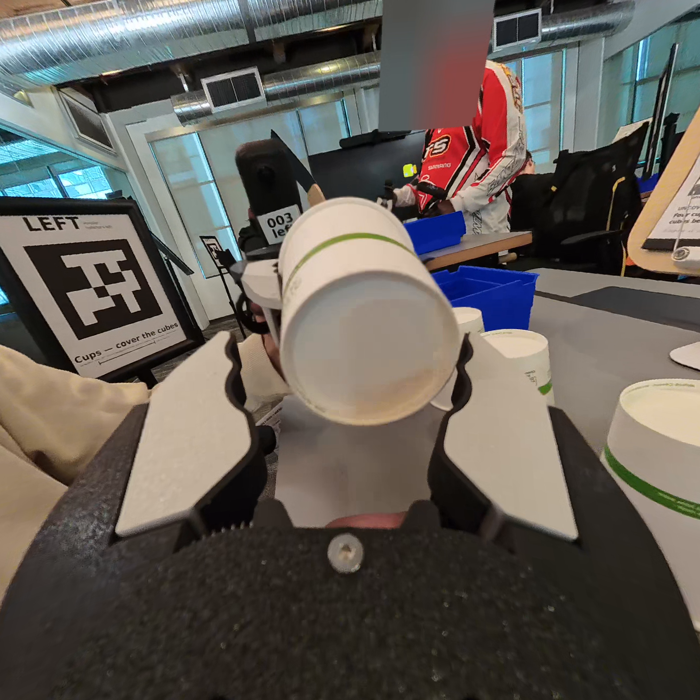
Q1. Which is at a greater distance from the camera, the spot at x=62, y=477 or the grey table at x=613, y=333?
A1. The grey table at x=613, y=333

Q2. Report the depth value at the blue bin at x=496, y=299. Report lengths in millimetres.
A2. Around 447 mm

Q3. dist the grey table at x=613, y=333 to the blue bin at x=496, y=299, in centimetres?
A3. Around 18 cm

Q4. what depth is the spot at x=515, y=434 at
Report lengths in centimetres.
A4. Around 8 cm

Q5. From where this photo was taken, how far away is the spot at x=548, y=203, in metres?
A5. Around 1.67 m

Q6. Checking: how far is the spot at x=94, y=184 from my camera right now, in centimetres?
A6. Around 387 cm

